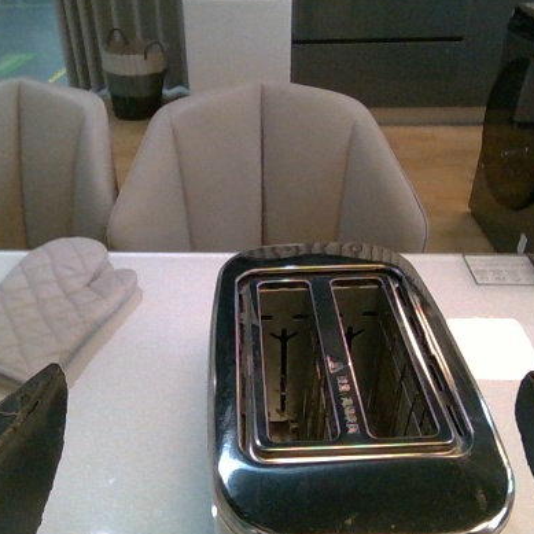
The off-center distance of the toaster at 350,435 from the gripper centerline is 1.8 in right.
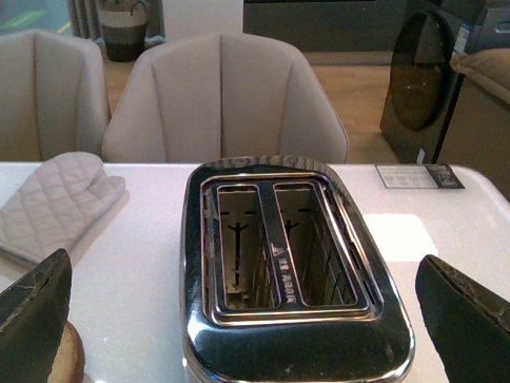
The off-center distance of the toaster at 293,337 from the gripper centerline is 1.8 in right.
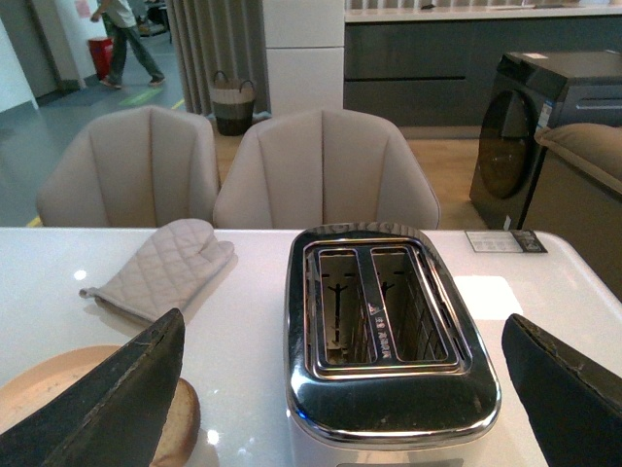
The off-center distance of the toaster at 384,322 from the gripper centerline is 2.0 in right.
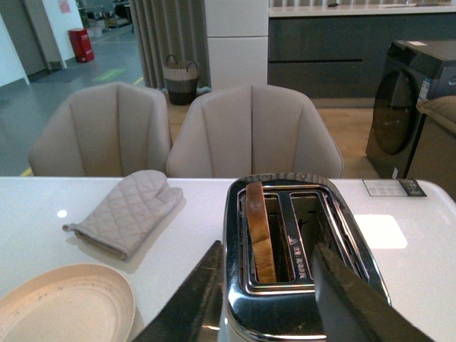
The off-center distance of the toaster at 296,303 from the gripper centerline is 1.5 in right.
